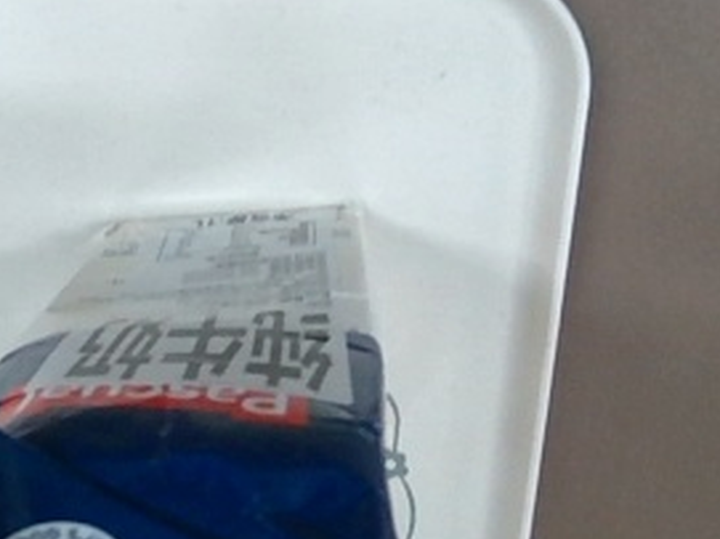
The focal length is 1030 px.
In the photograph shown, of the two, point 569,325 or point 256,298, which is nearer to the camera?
point 256,298

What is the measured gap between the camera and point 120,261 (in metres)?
0.25

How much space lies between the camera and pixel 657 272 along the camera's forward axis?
0.30 metres

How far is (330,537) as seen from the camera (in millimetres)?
121

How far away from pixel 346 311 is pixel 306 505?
0.241ft

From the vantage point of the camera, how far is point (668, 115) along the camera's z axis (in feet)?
0.95

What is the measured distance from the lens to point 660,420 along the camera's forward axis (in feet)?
1.02

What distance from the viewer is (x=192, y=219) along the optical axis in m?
0.28

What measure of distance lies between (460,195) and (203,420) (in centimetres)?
16.6

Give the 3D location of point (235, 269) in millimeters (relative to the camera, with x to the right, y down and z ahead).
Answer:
(-28, 0, 229)

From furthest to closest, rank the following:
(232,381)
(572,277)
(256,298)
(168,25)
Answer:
(572,277) → (168,25) → (256,298) → (232,381)

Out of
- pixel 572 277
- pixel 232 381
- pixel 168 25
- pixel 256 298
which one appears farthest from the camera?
pixel 572 277

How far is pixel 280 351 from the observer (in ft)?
0.54

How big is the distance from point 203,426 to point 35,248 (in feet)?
0.57

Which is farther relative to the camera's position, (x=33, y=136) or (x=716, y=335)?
(x=716, y=335)

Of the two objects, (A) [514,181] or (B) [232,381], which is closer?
(B) [232,381]

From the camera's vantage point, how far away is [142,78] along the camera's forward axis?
0.912ft

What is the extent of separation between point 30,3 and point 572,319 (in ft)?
0.57

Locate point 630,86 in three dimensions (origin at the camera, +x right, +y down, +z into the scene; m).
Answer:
(0.071, -0.049, 0.287)

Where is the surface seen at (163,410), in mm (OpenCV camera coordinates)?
(-26, 19, 136)

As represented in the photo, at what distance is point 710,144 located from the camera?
0.957ft

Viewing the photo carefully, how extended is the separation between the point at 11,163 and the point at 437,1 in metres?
0.12

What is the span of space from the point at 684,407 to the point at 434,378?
0.233ft
